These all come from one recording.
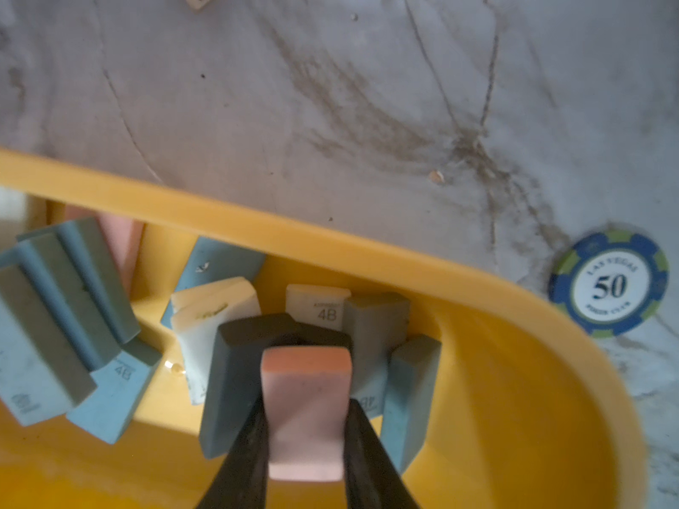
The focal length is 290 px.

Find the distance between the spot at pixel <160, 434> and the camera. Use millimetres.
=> About 127 millimetres.
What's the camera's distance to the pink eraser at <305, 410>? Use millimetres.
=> About 83 millimetres.
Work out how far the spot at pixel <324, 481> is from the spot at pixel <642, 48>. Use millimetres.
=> About 167 millimetres.
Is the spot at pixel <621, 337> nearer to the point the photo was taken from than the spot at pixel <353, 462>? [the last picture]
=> No.
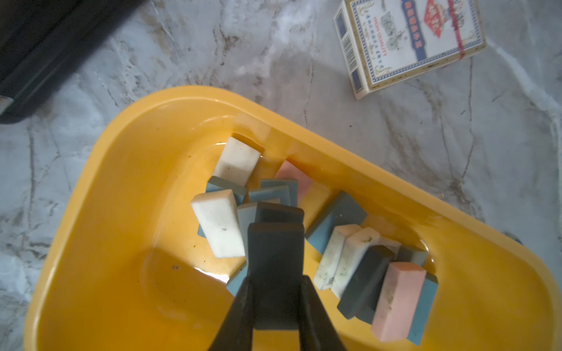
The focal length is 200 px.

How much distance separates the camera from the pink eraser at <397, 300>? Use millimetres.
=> About 119 millimetres.
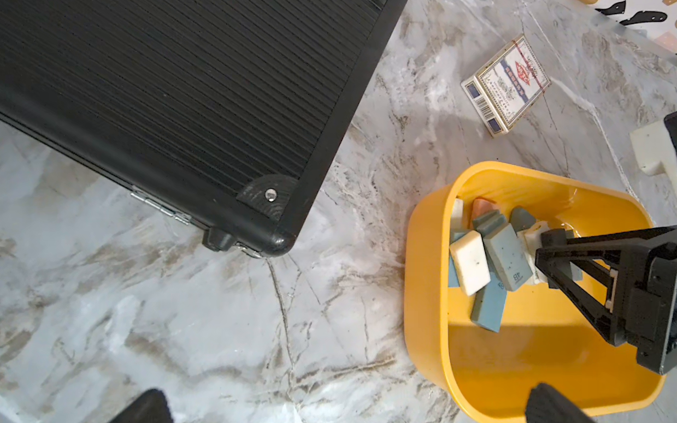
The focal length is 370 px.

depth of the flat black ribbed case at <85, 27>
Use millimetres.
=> About 173 millimetres.
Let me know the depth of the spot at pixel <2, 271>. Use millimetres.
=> About 200 millimetres.
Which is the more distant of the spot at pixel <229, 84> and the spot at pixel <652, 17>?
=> The spot at pixel <652, 17>.
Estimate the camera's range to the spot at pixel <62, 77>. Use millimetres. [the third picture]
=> About 168 millimetres.
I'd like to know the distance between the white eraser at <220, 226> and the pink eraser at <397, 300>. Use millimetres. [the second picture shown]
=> About 115 millimetres.
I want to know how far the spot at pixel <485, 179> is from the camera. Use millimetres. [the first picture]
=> About 111 millimetres.
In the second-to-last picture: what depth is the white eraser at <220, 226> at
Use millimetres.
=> About 120 millimetres.
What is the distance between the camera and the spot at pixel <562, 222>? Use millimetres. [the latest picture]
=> About 358 millimetres.
